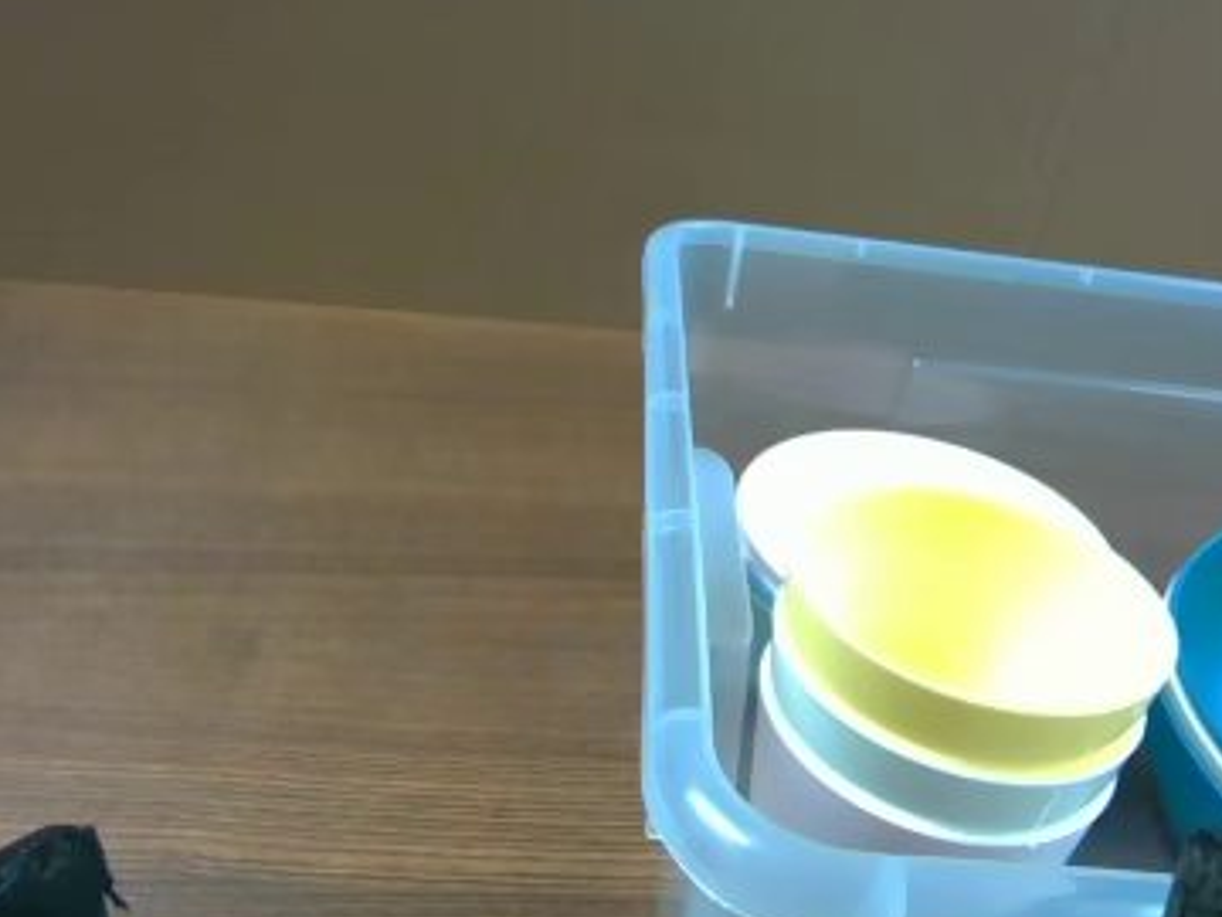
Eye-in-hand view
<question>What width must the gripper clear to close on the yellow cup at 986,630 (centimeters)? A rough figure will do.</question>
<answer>7 cm</answer>
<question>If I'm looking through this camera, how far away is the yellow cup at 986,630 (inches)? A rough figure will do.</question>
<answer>9 in</answer>
